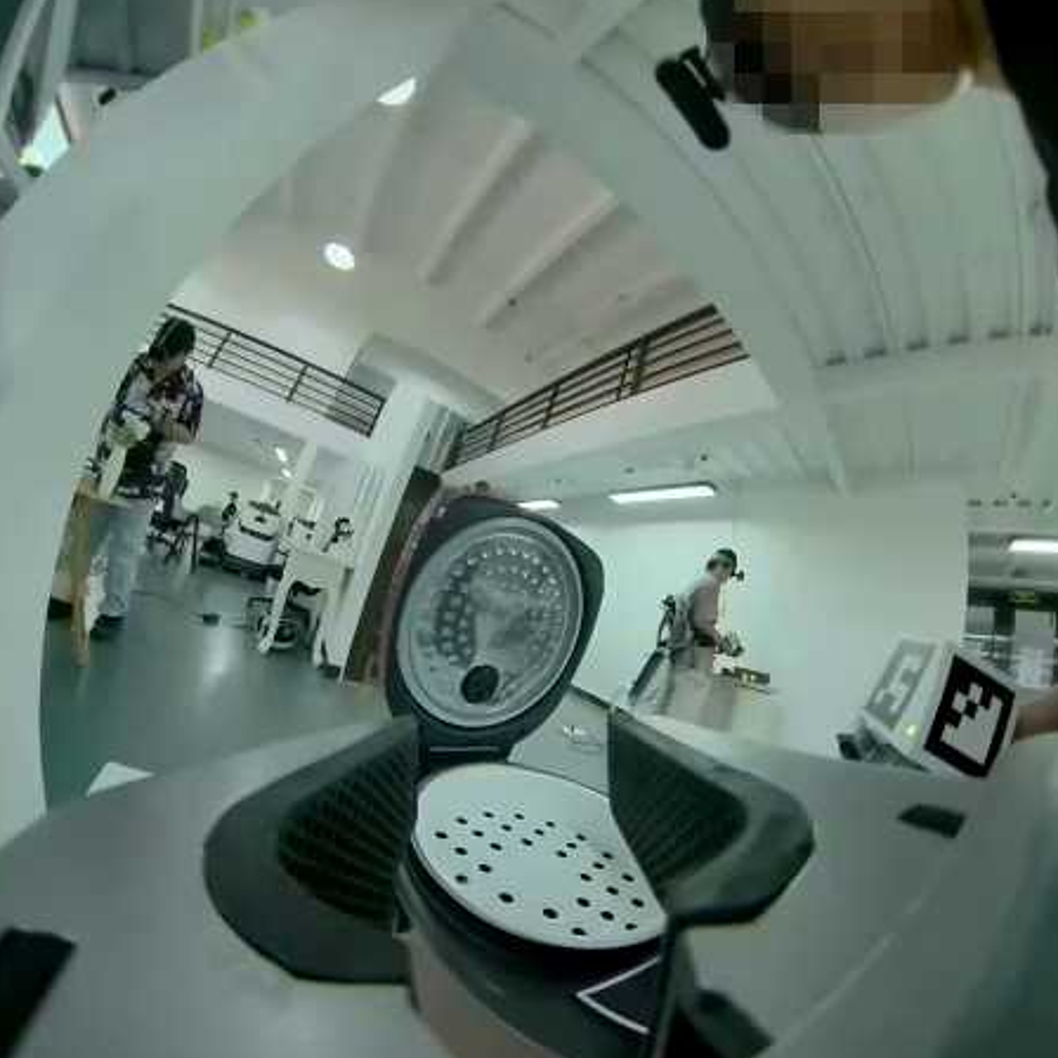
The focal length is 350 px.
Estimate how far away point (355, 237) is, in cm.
500.4
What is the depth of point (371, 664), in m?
2.287
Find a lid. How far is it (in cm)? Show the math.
Pixel: (485, 627)
Opposite edges: (433, 745), (538, 518)
Span in the image = √((538 − 433)² + (745 − 518)²) = 250 px
True span ≈ 26.0 cm
Distance from the camera = focal length × true span ÷ span in the image = 350 × 26.0 ÷ 250 = 36.4 cm
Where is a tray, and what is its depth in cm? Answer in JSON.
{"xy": [530, 851], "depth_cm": 26.8}
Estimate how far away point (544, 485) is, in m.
5.036
